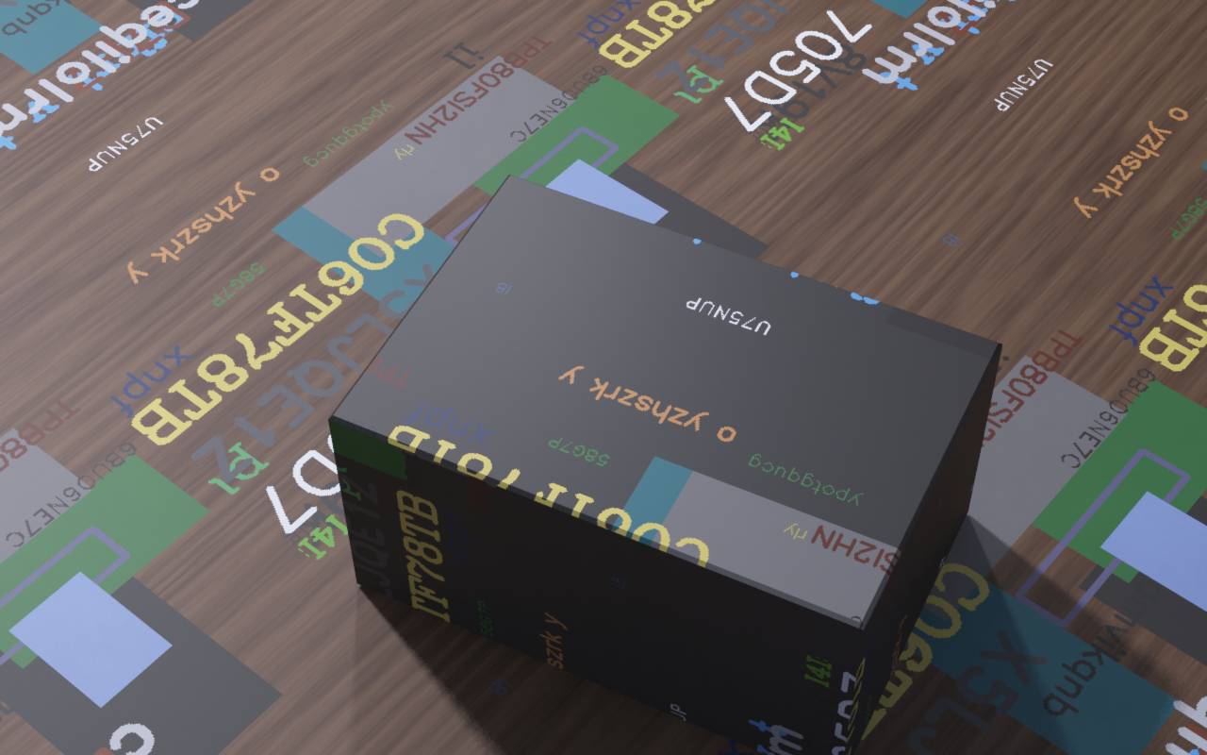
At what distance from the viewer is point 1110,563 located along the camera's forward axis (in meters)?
0.47

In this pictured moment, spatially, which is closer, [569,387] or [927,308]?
[569,387]

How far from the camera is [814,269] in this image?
52.7cm

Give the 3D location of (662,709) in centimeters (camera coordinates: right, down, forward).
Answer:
(1.3, 7.0, 44.3)

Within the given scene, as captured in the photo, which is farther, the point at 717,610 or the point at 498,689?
the point at 498,689

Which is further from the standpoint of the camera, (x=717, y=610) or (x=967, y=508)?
(x=967, y=508)

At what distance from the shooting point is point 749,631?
1.332 feet

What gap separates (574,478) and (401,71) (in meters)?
0.20

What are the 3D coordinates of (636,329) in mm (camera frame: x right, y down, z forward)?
(7, -10, 435)

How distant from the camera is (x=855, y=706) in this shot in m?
0.41

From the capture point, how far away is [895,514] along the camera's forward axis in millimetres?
403

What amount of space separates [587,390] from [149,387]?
0.13 metres

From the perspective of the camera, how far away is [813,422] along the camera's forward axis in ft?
1.37

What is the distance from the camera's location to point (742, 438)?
41.6 cm

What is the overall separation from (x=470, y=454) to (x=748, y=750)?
0.290ft

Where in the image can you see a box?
(665, 467)

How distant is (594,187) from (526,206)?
3.56 inches

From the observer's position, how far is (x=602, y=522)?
1.323 ft
